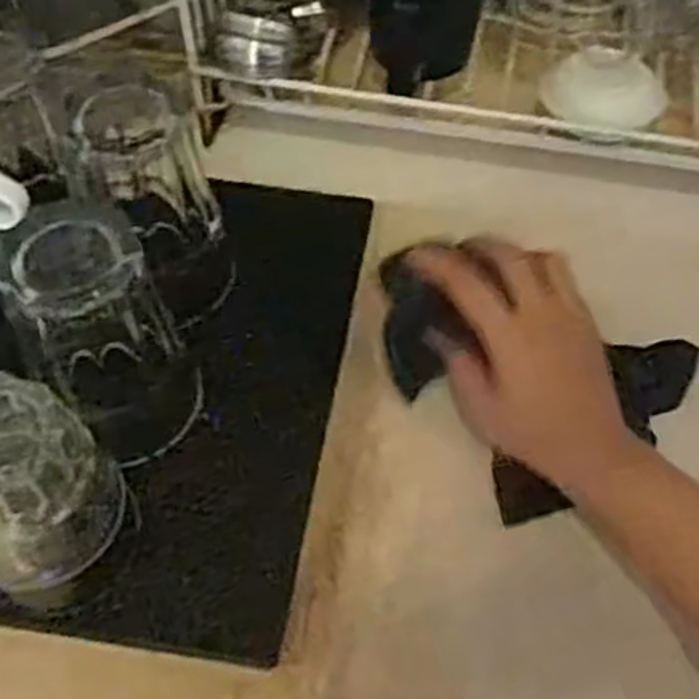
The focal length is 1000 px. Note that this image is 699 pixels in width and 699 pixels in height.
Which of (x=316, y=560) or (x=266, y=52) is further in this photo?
(x=266, y=52)

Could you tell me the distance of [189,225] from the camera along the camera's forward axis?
0.561 m

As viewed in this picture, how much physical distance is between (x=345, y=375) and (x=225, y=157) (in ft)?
0.656

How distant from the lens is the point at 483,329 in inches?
20.02

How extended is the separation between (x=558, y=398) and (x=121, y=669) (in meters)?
0.251

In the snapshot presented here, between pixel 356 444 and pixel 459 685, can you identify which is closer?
pixel 459 685

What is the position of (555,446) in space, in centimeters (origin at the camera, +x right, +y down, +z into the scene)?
(10.4, 4.8, 50.1)

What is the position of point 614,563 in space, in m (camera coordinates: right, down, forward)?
(0.137, 0.110, 0.515)

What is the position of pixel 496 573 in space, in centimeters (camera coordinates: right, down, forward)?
(7.7, 11.5, 52.0)

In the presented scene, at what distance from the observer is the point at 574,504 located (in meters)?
0.506

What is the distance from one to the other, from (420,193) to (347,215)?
56 millimetres

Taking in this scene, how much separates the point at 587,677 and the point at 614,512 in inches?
3.25

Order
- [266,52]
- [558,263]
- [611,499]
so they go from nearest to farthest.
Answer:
[611,499], [558,263], [266,52]

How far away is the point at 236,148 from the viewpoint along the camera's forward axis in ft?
2.233

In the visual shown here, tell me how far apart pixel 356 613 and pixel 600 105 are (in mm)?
329

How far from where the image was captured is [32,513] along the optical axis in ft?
1.473

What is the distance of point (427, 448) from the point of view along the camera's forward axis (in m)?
0.552

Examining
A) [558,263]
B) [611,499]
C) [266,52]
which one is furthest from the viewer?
[266,52]

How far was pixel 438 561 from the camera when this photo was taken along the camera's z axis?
523 millimetres

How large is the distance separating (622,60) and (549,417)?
23.5 cm

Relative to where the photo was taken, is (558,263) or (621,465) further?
(558,263)

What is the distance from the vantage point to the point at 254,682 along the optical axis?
49.2 centimetres

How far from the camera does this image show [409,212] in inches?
25.03
